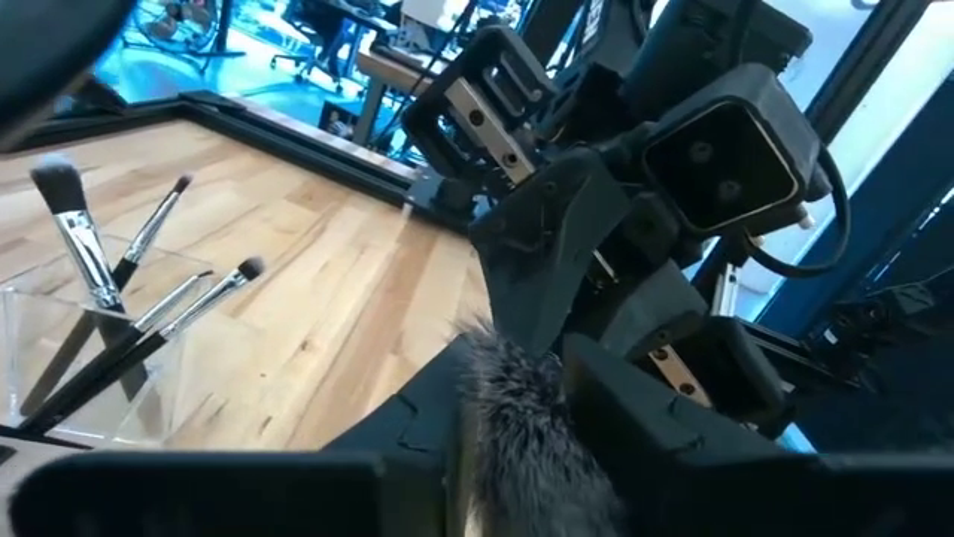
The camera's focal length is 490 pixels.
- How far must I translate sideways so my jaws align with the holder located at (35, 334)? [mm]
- It's 228 millimeters to the left.
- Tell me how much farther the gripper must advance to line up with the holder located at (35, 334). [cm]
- 11.2 centimeters.
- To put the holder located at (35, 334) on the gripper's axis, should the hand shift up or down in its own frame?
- For pointing at the holder located at (35, 334), the required vertical shift in the tool frame is down.
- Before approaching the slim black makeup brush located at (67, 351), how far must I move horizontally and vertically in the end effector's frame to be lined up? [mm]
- Shift 210 millimeters to the left and 59 millimeters down.
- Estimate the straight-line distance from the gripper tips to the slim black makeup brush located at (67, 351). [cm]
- About 24.3 centimeters.
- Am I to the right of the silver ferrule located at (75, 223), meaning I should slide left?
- yes
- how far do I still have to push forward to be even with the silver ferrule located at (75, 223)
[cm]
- It's 11.9 centimeters.
